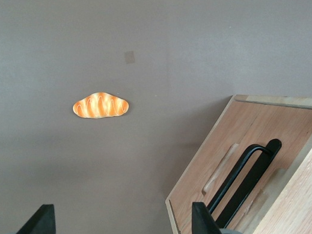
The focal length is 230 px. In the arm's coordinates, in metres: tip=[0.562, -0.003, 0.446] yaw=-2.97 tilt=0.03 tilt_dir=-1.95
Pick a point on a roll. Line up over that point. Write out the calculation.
Roll: at (100, 106)
Where the gripper would land: (130, 117)
Gap right in the picture ≈ -0.074 m
Gap up in the picture ≈ 0.030 m
Picture right, in the arm's axes = (cos(yaw), sin(yaw)) = (cos(-2.97), sin(-2.97)) = (-0.985, -0.171)
Picture up, in the arm's axes = (-sin(yaw), cos(yaw)) = (0.171, -0.985)
Move = gap right · picture right + gap up · picture up = -0.074 · (-0.985, -0.171) + 0.030 · (0.171, -0.985) = (0.078, -0.017) m
Target = tip + move = (0.562, -0.003) + (0.078, -0.017) = (0.640, -0.020) m
Length of the move = √(0.078² + (-0.017)²) = 0.080 m
Lined up before the move (within 0.02 m)? 0.080 ≥ 0.02, so no
